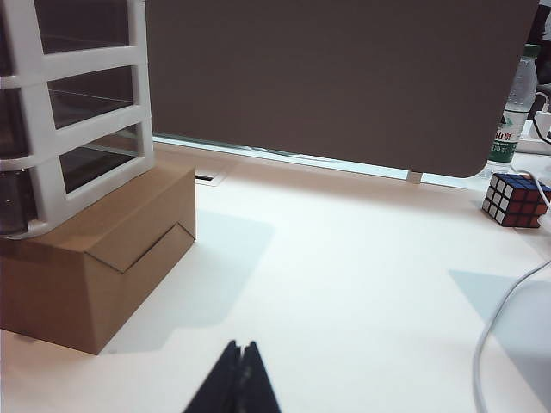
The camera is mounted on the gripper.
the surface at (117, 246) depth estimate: 28.9 cm
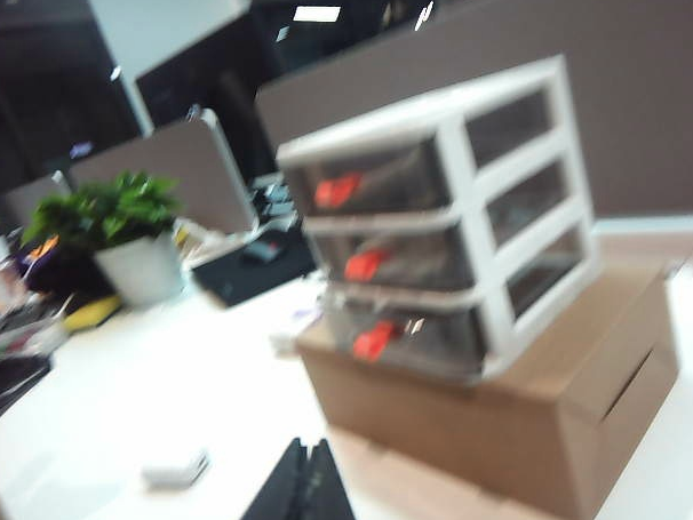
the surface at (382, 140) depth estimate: 27.4 cm
